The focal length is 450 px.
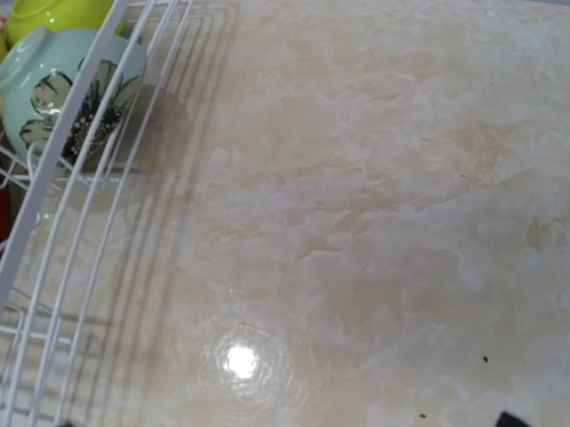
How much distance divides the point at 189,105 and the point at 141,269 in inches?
5.37

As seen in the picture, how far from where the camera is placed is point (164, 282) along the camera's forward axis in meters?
0.28

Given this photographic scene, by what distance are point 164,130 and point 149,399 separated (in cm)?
19.5

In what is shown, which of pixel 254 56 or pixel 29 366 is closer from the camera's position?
pixel 29 366

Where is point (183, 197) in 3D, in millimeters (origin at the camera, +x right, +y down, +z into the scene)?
(-66, -11, 308)

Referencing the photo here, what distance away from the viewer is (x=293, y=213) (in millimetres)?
291

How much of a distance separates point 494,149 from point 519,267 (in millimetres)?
86

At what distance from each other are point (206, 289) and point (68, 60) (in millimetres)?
164

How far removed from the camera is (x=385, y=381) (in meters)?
0.24

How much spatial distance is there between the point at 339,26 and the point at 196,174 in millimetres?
179

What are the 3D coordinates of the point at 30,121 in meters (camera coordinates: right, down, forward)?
(-0.153, -0.057, 0.254)

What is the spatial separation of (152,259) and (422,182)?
183mm

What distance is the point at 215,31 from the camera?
384 millimetres

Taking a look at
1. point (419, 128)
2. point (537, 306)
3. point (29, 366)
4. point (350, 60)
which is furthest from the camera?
point (350, 60)

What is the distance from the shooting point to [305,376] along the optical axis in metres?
0.24

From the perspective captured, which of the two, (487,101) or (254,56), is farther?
(254,56)

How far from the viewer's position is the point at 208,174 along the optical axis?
314 mm

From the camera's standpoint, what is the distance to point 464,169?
0.29 m

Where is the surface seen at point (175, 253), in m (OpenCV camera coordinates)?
(-0.068, 0.026, 0.289)

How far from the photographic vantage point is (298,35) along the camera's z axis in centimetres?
36.8

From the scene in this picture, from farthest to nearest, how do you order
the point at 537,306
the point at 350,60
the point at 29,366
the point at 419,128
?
the point at 350,60, the point at 419,128, the point at 29,366, the point at 537,306

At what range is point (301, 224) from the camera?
28.7 cm

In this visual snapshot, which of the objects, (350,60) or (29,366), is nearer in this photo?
(29,366)
